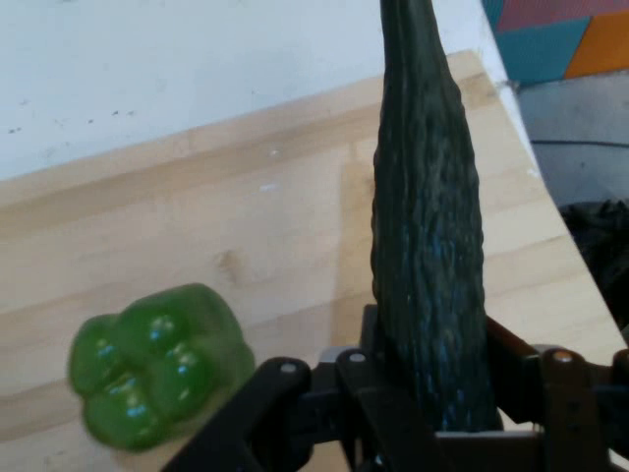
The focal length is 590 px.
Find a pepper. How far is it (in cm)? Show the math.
Location: (157, 366)
Endpoints: (80, 399), (242, 335)
Size in the image = sqrt((242 - 80)^2 + (399 - 335)^2) = 174 px
Real size ≈ 7.9 cm
Depth = focal length * real size / size in the image = 590 * 7.9 / 174 = 26.8 cm
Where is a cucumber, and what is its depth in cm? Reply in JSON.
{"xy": [428, 227], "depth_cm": 14.9}
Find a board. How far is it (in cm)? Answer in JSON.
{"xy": [198, 227], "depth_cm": 35.7}
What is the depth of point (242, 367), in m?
0.282
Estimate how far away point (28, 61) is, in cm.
44.7
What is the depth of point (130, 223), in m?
0.363
